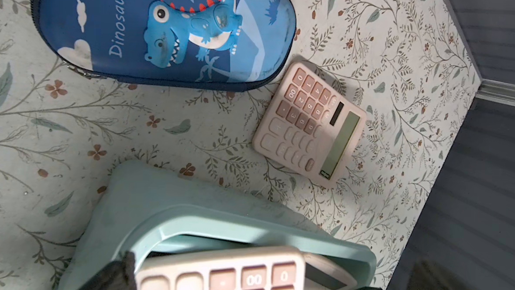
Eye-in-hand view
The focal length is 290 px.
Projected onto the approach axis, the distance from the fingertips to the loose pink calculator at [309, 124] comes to 28cm.
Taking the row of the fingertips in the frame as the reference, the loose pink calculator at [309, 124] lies above it.
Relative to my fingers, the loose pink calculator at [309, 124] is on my right.
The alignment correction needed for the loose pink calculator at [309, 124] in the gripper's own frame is 6cm right and 11cm down.
